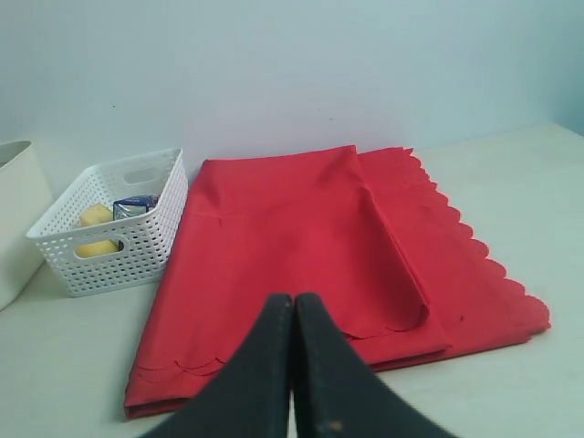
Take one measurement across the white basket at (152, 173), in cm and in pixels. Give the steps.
Physical size ≈ 16.8 cm
Edges: (34, 241), (182, 211)
Size in pixels = √((182 − 34)² + (241 − 211)²) = 151 px
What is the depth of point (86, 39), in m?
0.591
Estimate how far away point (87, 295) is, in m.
0.517
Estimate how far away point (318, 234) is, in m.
0.520
